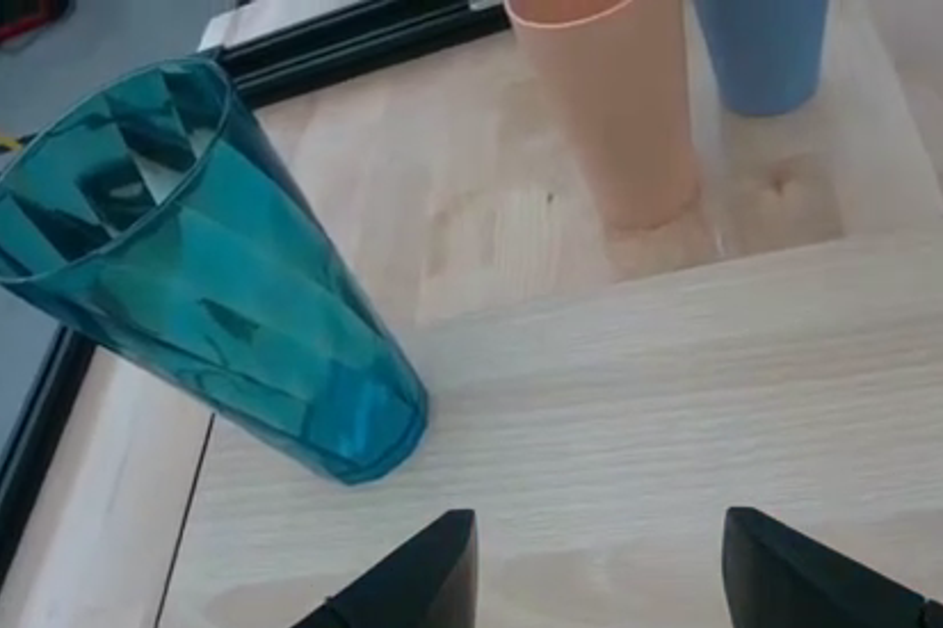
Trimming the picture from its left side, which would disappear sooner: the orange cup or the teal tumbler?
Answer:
the teal tumbler
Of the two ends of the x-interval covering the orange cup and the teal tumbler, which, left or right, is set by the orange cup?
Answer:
right
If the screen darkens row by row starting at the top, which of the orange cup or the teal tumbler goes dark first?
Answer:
the orange cup
